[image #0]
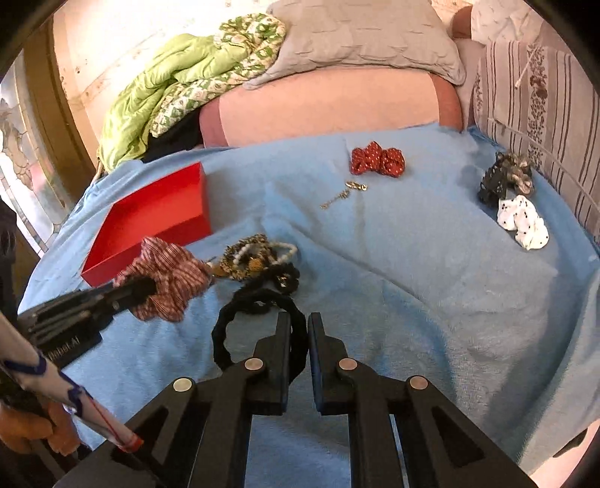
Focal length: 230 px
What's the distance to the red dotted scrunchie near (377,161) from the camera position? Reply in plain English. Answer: In camera coordinates, the red dotted scrunchie near (377,161) has a depth of 0.312 meters.
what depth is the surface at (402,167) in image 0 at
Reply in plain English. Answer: The depth of the surface at (402,167) in image 0 is 0.302 meters.
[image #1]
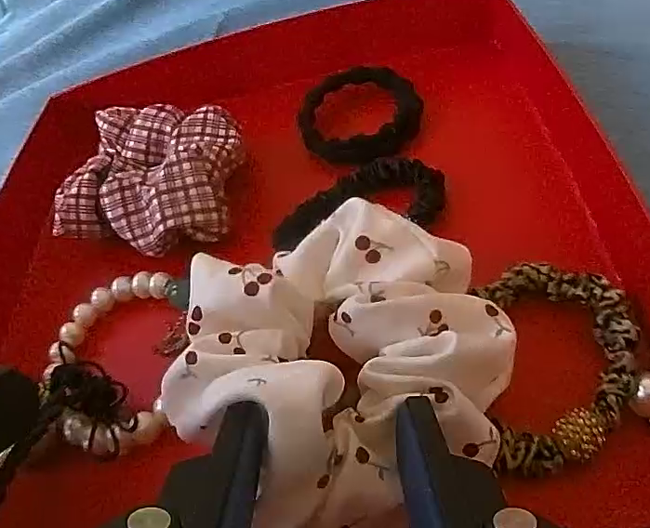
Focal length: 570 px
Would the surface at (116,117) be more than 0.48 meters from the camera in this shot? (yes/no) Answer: No
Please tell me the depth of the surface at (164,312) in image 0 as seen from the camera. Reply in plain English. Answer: The surface at (164,312) in image 0 has a depth from the camera of 0.151 meters.
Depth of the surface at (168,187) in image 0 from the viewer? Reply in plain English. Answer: The depth of the surface at (168,187) in image 0 is 0.434 meters.
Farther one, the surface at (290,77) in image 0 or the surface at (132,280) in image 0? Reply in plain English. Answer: Of the pair the surface at (290,77) in image 0 and the surface at (132,280) in image 0, the one farther out is the surface at (290,77) in image 0.
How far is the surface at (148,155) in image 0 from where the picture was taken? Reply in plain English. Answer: From the lens, the surface at (148,155) in image 0 is about 0.623 meters away.
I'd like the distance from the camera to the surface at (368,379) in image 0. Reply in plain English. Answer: The surface at (368,379) in image 0 has a depth from the camera of 0.069 meters.
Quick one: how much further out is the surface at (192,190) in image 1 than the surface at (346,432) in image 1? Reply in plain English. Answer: Relative to the camera, the surface at (192,190) in image 1 is deeper than the surface at (346,432) in image 1 by 0.080 meters.
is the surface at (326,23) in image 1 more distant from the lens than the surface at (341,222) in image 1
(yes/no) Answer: Yes
